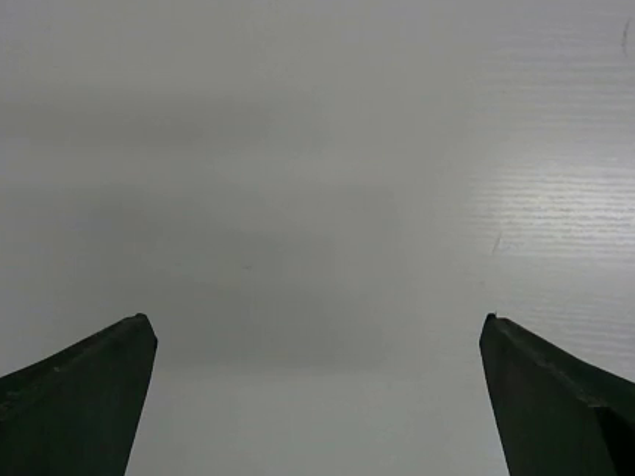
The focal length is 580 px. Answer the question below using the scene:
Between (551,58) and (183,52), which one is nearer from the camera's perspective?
(551,58)

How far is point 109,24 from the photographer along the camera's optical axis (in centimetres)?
29.6

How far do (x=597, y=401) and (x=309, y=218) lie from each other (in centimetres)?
21.6

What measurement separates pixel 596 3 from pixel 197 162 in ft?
0.675

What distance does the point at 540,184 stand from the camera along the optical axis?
0.275 meters

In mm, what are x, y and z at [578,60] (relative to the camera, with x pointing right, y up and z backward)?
(123, 84, -268)

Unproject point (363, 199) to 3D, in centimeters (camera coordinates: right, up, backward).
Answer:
(2.3, 1.9, -28.7)

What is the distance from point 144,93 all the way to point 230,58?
4.8 centimetres

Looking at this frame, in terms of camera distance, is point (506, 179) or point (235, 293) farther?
point (235, 293)

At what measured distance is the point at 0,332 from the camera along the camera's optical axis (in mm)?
320

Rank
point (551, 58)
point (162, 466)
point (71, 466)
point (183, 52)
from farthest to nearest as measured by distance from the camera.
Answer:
point (162, 466) → point (183, 52) → point (551, 58) → point (71, 466)

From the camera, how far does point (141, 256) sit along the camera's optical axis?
0.305 meters

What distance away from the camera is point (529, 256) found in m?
0.278

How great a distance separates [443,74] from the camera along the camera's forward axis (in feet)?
0.907

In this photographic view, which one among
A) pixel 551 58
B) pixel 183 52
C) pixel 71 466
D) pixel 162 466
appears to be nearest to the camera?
pixel 71 466

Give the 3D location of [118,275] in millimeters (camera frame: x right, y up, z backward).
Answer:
(-105, -20, -308)

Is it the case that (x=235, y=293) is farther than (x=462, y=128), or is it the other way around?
(x=235, y=293)

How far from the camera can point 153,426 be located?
1.028 ft

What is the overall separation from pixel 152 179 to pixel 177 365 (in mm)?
98

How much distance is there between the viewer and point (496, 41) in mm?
272

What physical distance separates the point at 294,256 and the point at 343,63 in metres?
0.098

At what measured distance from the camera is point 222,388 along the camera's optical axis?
30.6 cm

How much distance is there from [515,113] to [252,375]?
18.7cm
